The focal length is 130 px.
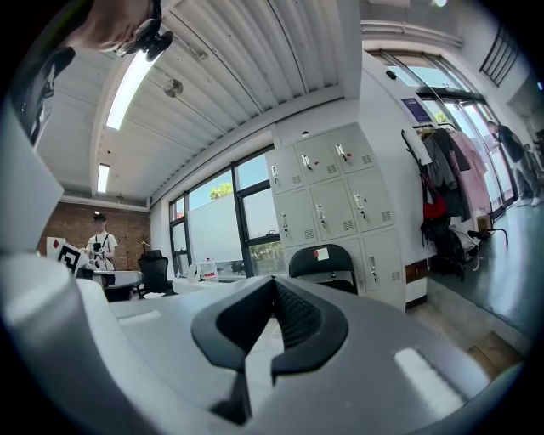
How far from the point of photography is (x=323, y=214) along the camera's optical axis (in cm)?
91.2

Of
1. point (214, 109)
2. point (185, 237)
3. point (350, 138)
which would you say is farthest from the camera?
point (185, 237)

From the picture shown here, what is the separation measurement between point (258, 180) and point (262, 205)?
1.429 ft

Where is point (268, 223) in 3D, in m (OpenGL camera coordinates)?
(-0.116, -0.137, -1.925)

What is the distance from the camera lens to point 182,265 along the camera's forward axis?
2.836m

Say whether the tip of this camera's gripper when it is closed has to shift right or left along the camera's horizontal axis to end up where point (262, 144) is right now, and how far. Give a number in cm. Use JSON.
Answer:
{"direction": "left", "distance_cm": 22.1}

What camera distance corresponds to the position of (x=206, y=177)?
2535 millimetres

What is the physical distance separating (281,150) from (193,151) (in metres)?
2.048

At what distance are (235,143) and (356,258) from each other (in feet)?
7.534

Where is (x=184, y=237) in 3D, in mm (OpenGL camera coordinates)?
(-2292, -567, -2785)

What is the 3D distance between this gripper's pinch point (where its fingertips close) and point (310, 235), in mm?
873

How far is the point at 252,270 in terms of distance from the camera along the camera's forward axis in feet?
6.364

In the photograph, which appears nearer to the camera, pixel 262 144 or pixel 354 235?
pixel 354 235

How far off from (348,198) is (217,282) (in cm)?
243.2

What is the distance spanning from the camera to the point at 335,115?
135.9 cm

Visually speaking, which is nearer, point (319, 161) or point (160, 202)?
point (319, 161)

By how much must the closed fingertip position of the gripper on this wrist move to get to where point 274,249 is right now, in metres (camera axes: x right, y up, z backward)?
(-0.019, -0.463, -1.767)

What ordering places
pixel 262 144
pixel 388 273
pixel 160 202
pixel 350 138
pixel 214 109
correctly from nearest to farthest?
1. pixel 388 273
2. pixel 350 138
3. pixel 214 109
4. pixel 262 144
5. pixel 160 202

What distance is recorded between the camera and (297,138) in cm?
155.1

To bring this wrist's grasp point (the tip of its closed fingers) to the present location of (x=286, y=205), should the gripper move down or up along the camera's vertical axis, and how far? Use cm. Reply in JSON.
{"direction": "up", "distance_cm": 13.1}

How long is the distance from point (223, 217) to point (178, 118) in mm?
1786

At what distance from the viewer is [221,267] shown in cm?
220.3

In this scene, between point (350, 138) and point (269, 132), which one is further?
point (269, 132)

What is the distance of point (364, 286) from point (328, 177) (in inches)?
33.42

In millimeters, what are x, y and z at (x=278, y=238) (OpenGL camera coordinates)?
(36, -339, -1827)

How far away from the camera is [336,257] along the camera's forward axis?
788 millimetres

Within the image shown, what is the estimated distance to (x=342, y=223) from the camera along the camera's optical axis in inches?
33.62
